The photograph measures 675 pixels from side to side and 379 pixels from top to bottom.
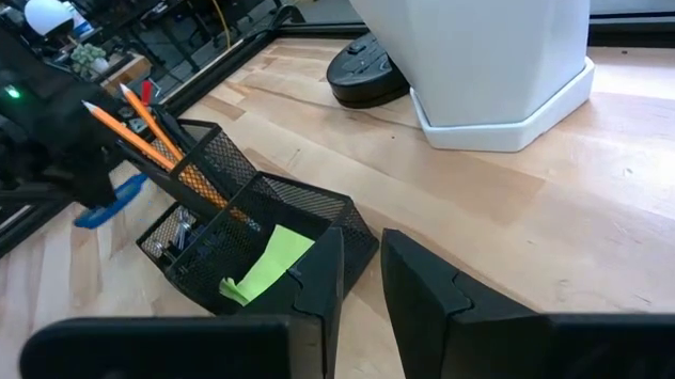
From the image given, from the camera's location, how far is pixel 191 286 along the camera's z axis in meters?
0.251

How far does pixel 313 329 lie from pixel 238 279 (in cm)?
24.8

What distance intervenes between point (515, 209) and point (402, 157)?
10.5 centimetres

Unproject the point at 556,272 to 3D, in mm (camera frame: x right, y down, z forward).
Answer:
(114, 43, 180)

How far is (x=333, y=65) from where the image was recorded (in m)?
0.408

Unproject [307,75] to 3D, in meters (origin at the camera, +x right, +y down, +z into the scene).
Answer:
(-0.044, -0.167, 0.504)

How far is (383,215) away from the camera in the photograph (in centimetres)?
26.0

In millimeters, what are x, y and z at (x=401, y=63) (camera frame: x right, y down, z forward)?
(44, -88, 241)

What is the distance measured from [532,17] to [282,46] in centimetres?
54.8

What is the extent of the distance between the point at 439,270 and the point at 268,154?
1.120 feet

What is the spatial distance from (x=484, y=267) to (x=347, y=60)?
288 millimetres

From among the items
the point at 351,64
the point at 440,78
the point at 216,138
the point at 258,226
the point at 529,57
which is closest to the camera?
the point at 529,57

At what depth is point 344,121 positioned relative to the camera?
0.373 m

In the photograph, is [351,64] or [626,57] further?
[351,64]

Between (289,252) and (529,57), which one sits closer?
(529,57)

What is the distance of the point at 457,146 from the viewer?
0.265 m

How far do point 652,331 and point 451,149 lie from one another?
24.8cm

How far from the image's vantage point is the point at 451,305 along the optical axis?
2.49 inches

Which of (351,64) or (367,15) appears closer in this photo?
(367,15)

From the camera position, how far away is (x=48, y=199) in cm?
56.6

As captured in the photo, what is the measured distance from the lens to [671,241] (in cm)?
16.6

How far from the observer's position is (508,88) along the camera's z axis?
211 mm

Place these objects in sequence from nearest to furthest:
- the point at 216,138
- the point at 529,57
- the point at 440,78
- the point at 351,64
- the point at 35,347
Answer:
1. the point at 35,347
2. the point at 529,57
3. the point at 440,78
4. the point at 216,138
5. the point at 351,64
